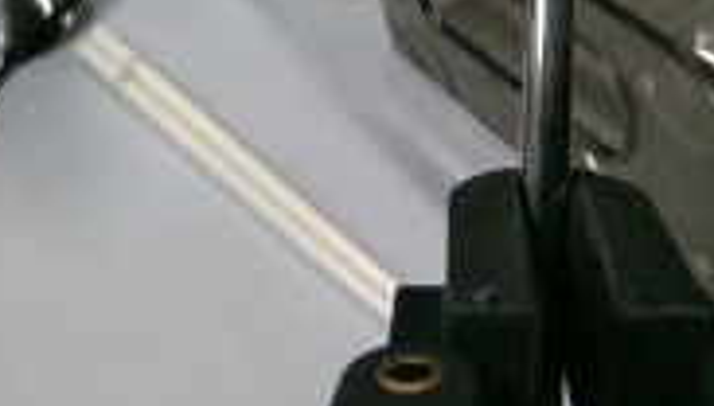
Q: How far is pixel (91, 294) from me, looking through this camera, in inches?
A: It's 10 in away.
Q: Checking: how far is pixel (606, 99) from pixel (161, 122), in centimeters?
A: 16 cm
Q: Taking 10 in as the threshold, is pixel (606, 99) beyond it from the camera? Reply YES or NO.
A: NO
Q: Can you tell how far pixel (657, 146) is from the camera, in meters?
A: About 0.18 m from the camera.
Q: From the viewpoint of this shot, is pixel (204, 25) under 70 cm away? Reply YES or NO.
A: YES
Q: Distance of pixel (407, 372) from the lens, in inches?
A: Pixel (407, 372) sits about 3 in away.
